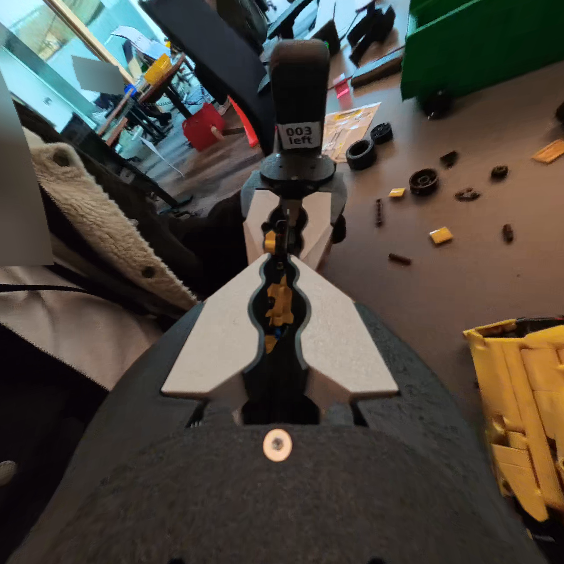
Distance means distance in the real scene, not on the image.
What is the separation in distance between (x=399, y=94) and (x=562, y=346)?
17.18 inches

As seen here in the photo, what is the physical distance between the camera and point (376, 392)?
0.209ft

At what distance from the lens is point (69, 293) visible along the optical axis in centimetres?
27.4

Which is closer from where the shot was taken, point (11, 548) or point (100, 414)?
point (100, 414)

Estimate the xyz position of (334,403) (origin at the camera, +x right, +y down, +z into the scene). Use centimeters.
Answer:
(1.5, 3.4, 6.6)

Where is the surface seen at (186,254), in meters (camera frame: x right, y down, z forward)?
(-0.153, -0.044, 0.379)

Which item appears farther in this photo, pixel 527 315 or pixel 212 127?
pixel 212 127

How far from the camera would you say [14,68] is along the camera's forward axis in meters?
3.706

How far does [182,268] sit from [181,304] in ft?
0.207

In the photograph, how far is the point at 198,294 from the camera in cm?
38.2

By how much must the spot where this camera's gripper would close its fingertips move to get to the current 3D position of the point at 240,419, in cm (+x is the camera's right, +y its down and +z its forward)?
(-4.5, 16.8, 11.1)

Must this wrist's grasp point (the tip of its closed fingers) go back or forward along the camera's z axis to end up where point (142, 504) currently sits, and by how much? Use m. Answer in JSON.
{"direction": "back", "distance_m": 0.110}

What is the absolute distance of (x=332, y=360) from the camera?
0.237 ft

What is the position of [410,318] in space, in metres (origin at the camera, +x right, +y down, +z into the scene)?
(0.129, 0.037, 0.237)

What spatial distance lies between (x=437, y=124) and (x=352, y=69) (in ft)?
1.028

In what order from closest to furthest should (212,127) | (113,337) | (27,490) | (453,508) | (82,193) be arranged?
(453,508) < (27,490) < (82,193) < (113,337) < (212,127)

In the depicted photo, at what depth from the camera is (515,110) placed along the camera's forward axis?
0.905 ft

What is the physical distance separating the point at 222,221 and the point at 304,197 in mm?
173

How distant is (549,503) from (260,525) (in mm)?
176

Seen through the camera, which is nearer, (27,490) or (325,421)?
(325,421)

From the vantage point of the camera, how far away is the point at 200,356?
7.4 cm

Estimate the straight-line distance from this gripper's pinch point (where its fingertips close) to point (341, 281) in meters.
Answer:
0.164

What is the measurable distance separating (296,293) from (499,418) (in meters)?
0.157

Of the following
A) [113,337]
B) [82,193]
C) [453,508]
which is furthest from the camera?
[113,337]

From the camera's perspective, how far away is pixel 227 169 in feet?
7.464

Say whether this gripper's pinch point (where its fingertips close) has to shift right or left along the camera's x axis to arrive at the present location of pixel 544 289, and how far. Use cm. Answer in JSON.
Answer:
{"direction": "right", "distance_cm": 21.6}

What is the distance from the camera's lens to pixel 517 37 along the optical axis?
260 mm
